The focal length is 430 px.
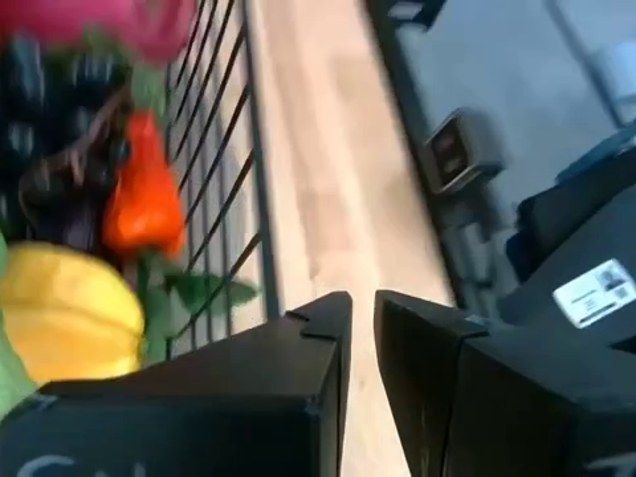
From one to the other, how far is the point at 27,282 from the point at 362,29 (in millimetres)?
367

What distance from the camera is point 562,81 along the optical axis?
2016 mm

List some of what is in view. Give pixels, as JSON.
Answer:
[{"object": "side wire", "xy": [269, 268]}]

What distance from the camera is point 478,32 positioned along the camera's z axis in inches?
79.14

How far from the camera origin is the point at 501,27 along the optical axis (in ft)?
6.861

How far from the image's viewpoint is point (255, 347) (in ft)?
0.208

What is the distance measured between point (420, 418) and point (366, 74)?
1.163 ft

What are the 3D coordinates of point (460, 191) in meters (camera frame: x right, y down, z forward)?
(0.102, -0.034, 0.307)

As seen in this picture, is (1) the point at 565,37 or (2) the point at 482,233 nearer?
(2) the point at 482,233

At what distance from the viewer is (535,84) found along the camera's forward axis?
194.2 cm

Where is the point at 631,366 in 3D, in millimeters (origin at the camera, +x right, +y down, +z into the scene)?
(41, 17, 55)

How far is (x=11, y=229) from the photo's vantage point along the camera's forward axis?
0.566 ft

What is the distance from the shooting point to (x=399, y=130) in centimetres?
36.4

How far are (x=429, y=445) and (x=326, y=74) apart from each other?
342mm

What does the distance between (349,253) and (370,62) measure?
0.200m

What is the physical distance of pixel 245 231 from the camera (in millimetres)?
272

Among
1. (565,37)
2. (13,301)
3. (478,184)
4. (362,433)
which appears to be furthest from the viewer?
(565,37)

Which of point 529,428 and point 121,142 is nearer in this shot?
point 529,428
